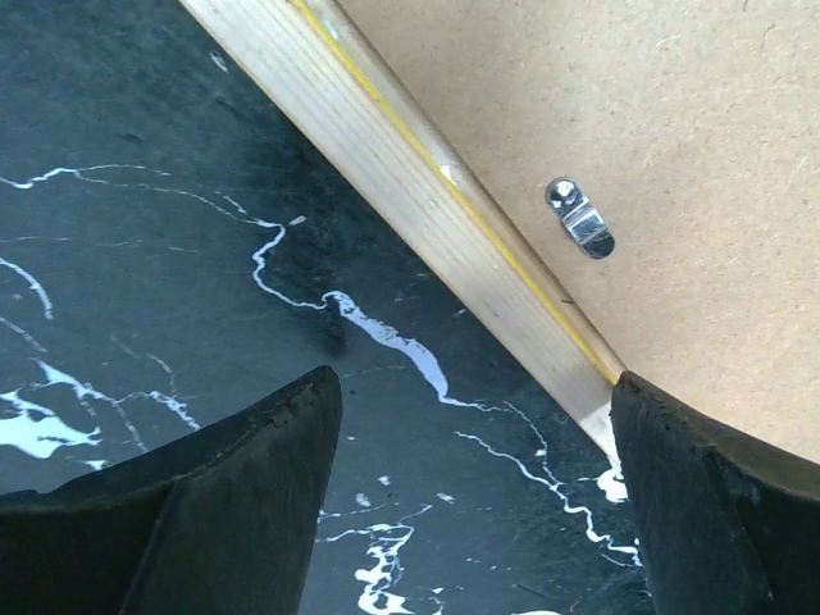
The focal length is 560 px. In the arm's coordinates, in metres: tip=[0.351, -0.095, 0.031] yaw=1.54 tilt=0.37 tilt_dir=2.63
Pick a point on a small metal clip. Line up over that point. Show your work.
Small metal clip: at (581, 218)
Where the gripper would land: (465, 349)
Offset right in the image ≈ 0.027 m
Offset up in the image ≈ 0.043 m
Image right, in the arm's axes = (cos(yaw), sin(yaw)) = (cos(1.54), sin(1.54)) = (0.031, 1.000)
Image up, in the arm's axes = (-sin(yaw), cos(yaw)) = (-1.000, 0.031)
Move = offset right × image right + offset up × image up = 0.027 × (0.031, 1.000) + 0.043 × (-1.000, 0.031) = (-0.042, 0.028) m
Target = tip + move = (0.351, -0.095) + (-0.042, 0.028) = (0.309, -0.067) m
Length of the move = √((-0.042)² + 0.028²) = 0.050 m
Already lined up (within 0.02 m)? 0.050 ≥ 0.02, so no
